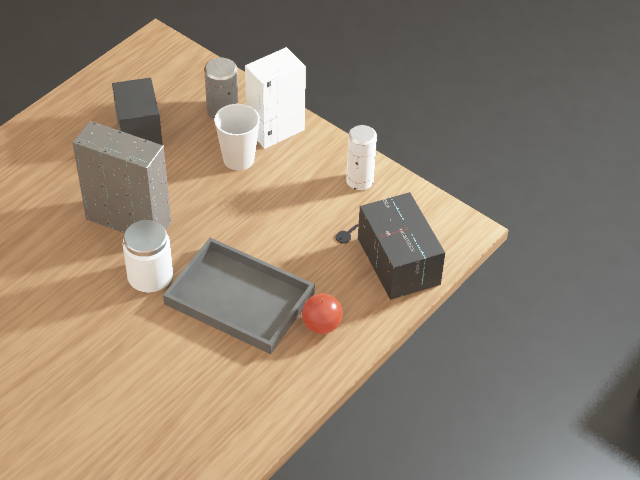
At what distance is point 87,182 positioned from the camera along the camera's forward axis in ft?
7.94

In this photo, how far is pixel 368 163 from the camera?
251.4 cm

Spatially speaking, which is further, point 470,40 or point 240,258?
point 470,40

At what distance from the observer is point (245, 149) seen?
2.55 m

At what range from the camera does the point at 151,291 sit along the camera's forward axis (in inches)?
94.06

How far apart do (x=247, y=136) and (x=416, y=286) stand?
441 mm

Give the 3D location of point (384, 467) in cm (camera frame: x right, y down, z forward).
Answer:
(15.8, 55.9, 322.8)

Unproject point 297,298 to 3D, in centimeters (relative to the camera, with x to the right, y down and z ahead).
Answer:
(-4.1, 10.6, 239.1)

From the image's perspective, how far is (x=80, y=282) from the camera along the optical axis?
2.41 metres

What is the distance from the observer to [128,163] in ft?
7.63

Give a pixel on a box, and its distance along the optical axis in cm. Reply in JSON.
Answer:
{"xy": [121, 178], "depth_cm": 236.6}

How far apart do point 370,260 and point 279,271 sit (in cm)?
17.6

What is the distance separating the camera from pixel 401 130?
3991 mm

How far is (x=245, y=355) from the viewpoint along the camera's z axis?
2310mm

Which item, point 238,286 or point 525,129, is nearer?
point 238,286

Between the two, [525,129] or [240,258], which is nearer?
[240,258]

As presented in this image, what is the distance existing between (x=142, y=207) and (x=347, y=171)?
0.41 m

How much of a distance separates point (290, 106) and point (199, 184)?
0.24m
